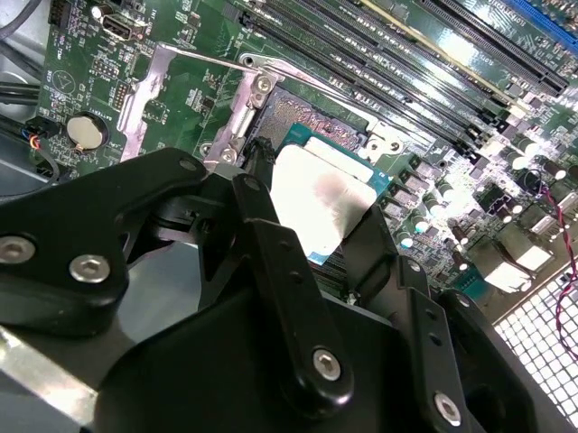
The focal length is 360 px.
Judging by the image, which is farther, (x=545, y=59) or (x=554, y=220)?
(x=554, y=220)

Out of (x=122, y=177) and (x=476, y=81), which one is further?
(x=476, y=81)

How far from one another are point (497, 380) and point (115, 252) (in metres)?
0.098

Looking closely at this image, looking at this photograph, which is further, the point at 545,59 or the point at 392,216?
the point at 392,216

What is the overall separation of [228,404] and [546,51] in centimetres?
21.7

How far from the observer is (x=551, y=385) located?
186 mm

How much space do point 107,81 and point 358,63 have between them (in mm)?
136

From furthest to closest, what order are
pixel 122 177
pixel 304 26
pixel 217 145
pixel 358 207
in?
1. pixel 217 145
2. pixel 304 26
3. pixel 358 207
4. pixel 122 177

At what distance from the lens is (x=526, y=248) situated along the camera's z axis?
8.34 inches

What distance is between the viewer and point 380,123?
19.9 centimetres

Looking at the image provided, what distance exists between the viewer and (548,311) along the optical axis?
0.204 m

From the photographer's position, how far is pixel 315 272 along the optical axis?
25.5cm

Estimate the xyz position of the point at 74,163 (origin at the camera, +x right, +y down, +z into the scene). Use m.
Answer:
(-0.133, -0.031, 0.221)

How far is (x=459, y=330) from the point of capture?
0.108 m

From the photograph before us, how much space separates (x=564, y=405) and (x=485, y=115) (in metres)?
0.153

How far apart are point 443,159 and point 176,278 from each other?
0.175 metres

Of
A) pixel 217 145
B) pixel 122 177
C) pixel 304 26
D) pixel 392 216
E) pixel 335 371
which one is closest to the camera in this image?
pixel 335 371

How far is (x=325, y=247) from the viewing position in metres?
0.162

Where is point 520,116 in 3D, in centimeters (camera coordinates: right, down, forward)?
(11.6, -4.8, 17.6)

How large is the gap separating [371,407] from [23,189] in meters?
0.226

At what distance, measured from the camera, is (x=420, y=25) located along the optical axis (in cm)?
17.3

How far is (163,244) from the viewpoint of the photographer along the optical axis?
0.344 ft

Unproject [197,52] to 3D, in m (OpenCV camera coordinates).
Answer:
(-0.047, -0.083, 0.184)
